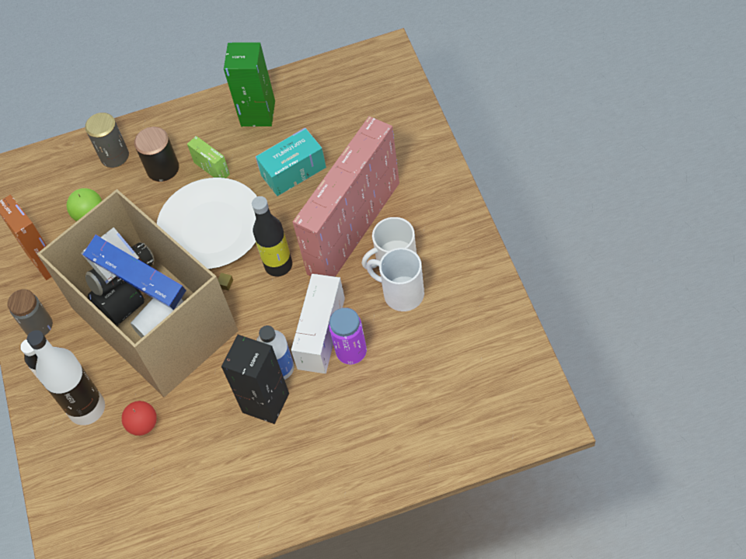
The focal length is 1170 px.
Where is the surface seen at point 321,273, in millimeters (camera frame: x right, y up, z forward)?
(-105, 12, 2382)

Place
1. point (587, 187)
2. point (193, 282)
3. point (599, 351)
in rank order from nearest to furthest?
1. point (193, 282)
2. point (599, 351)
3. point (587, 187)

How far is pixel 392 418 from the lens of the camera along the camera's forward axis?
2.248 m

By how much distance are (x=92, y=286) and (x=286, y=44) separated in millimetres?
1542

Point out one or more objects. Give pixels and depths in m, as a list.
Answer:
- box [291,161]: 2.487 m

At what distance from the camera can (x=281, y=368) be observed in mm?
2269

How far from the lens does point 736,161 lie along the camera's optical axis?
3261 mm

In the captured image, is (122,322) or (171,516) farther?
(122,322)

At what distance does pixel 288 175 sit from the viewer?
250.2 centimetres

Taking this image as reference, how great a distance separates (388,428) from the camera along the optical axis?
2239 mm

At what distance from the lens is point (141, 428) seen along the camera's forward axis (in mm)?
2235

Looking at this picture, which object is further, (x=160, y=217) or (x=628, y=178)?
(x=628, y=178)

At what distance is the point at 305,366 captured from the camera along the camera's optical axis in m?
2.296

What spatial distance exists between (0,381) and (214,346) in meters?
1.037

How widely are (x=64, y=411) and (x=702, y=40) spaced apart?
87.24 inches

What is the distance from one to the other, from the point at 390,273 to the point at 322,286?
15.1 centimetres

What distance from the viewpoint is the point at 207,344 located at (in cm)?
231.6

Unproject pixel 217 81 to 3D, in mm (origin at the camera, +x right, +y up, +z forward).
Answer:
(-473, 606, 3576)
